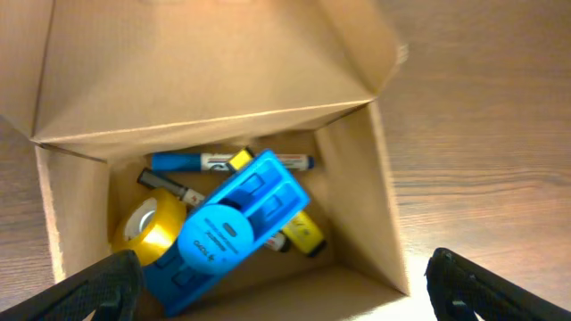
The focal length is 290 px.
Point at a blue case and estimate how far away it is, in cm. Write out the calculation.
Pixel: (259, 200)
Edge pixels: (152, 293), (289, 173)
Size in pixels = √((289 − 152)² + (293 − 173)²) = 182 px
Real size ≈ 14.3 cm
Depth = focal length × real size / size in pixels = 290 × 14.3 / 182 = 22.8 cm
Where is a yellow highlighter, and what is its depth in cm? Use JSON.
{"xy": [302, 231], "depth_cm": 25.3}
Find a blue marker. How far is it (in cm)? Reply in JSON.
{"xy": [169, 161], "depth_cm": 23.1}
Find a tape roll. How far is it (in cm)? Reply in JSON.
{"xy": [147, 231], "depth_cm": 18.9}
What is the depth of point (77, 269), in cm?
15.1
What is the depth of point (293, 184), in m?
0.22
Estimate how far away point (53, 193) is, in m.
0.14
